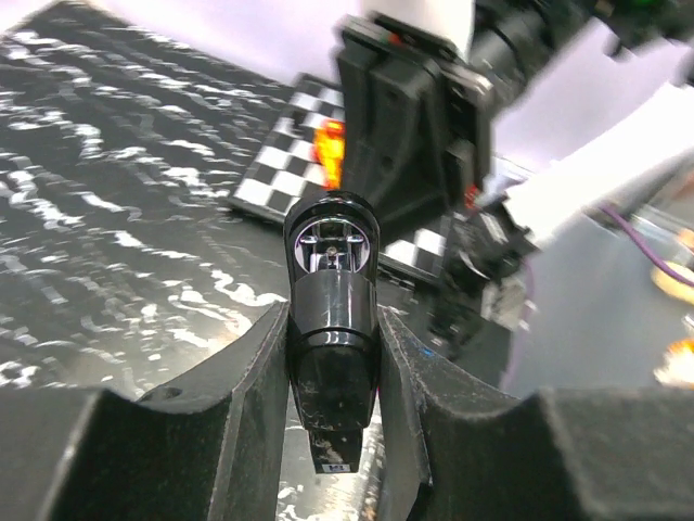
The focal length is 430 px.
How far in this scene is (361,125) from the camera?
20.2 cm

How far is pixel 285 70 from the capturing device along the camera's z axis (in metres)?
0.744

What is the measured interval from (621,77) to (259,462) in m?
0.740

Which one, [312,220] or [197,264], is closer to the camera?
[312,220]

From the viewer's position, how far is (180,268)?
1.694 ft

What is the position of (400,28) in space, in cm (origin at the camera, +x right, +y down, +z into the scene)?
(2.6, -10.0, 18.0)

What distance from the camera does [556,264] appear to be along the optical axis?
26.30 inches

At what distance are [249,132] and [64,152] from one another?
10.00 inches

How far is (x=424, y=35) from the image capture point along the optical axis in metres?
0.172

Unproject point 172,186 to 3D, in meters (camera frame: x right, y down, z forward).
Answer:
(-0.225, -0.105, 0.574)

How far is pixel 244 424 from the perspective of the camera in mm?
76

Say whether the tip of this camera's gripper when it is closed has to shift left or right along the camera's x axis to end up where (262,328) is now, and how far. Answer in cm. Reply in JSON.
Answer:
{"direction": "left", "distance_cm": 1.9}

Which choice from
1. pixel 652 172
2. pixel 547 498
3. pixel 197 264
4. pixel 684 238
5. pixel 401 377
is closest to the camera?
pixel 547 498

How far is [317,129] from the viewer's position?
2.176 ft

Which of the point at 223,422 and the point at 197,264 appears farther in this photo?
the point at 197,264

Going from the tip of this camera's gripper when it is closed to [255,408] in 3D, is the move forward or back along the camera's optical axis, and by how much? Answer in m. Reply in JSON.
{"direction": "back", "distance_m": 0.065}

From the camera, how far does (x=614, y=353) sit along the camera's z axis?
1.986ft

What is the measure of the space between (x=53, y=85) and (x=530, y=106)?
2.395 feet

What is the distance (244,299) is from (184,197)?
17.1 cm

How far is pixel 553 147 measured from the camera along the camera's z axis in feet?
2.365

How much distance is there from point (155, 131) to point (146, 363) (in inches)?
13.61

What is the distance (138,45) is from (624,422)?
84.7cm

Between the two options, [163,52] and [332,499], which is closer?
[332,499]

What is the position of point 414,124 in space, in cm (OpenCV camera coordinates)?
(3.3, -6.0, 18.3)

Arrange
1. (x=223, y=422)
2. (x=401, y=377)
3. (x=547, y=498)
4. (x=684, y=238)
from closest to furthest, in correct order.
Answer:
(x=547, y=498) → (x=223, y=422) → (x=401, y=377) → (x=684, y=238)

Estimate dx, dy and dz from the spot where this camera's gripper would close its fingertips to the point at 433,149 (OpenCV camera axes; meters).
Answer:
(0.046, -0.072, 0.052)

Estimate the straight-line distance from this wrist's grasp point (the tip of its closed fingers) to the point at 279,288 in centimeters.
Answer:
39.2
